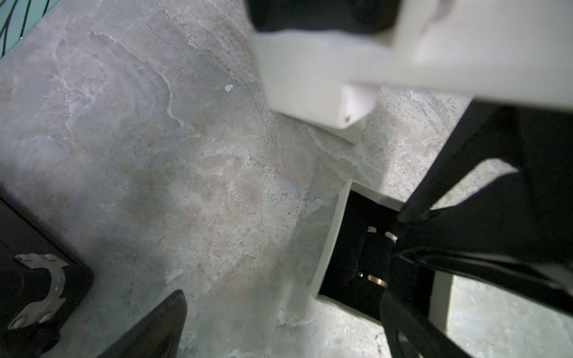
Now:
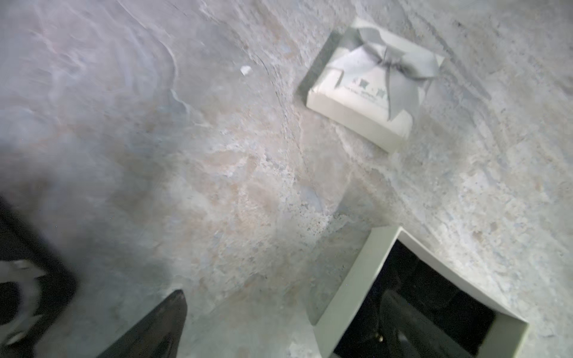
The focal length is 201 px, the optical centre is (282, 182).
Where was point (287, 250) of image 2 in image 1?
[272, 232]
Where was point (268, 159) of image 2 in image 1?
[251, 159]
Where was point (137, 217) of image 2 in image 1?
[142, 216]
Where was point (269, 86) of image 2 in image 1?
[249, 99]
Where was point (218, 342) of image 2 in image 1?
[216, 316]
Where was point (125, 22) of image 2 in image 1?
[127, 59]
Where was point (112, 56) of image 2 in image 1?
[117, 87]
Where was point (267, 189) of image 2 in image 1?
[252, 183]
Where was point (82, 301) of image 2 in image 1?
[98, 292]
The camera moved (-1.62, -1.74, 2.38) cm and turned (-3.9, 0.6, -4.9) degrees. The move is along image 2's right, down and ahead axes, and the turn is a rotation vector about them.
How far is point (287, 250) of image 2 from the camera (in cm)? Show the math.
In image 1: (272, 232)
Lens distortion: small
With the camera's turn undone = (272, 232) rotated by (3.9, -0.6, 4.9) degrees = (266, 217)
Disparity in y = 217 - 250 = -33 px
Pixels from centre = 217 - 182 = 35 px
Depth = (focal length * move down - pixels from centre * move ahead) / disparity = (201 * (-1.74) - 35 * 2.38) / (-33) = (-349.74 - 83.3) / (-33) = -433.04 / (-33) = 13.1 cm
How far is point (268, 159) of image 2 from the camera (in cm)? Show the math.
In image 1: (251, 159)
Lens distortion: small
With the camera's turn undone = (251, 159) rotated by (3.9, -0.6, 4.9) degrees = (251, 142)
Disparity in x = 251 - 268 = -17 px
Pixels from centre = 251 - 282 = -31 px
Depth = (focal length * move right - pixels from centre * move ahead) / disparity = (201 * (-1.62) - (-31) * 2.38) / (-17) = (-325.62 - (-73.78)) / (-17) = -251.84 / (-17) = 14.8 cm
